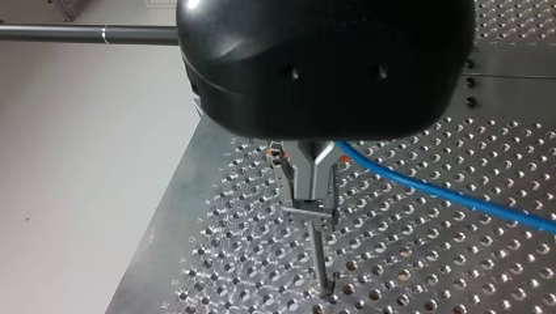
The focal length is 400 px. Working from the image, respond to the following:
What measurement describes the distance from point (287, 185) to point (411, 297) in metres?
0.159

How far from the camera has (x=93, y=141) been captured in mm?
1506

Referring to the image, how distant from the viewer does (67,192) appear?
54.46 inches

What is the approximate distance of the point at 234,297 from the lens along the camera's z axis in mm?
322

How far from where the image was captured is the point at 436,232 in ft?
1.080

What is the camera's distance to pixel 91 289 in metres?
1.197

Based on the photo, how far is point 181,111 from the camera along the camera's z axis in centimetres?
151.8

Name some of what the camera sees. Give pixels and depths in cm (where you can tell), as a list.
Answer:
- thin post (317, 262): 27.7 cm
- blue cable (447, 195)

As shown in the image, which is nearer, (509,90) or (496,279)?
(496,279)

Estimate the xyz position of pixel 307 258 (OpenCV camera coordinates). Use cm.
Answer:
(2.1, 7.5, 33.5)

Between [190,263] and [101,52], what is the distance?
5.797ft

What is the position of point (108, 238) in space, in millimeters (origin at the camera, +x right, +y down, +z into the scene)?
(-554, 221, 1270)

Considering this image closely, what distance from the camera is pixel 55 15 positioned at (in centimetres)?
206.6

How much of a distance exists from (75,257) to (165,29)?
2.982 feet

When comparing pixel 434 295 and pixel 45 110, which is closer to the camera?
pixel 434 295

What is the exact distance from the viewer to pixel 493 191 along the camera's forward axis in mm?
345

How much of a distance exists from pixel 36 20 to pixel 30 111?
69.3 cm
